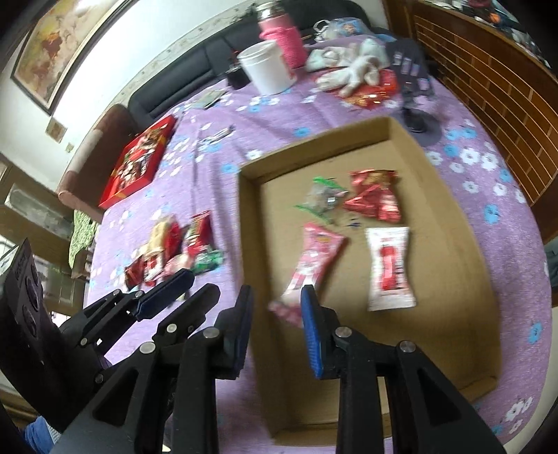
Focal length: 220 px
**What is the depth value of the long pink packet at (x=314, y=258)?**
The camera is 19.3 cm from the long pink packet at (x=314, y=258).

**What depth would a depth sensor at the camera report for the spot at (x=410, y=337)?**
Somewhere near 14.7 cm.

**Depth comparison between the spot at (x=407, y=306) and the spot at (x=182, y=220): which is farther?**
The spot at (x=182, y=220), I'd say.

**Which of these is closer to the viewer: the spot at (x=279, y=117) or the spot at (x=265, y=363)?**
Looks like the spot at (x=265, y=363).

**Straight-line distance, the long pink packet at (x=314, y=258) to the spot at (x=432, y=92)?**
Looks like 25.4 cm.

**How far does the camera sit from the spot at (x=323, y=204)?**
21.2 cm, roughly.

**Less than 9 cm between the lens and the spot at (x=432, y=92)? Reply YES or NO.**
NO

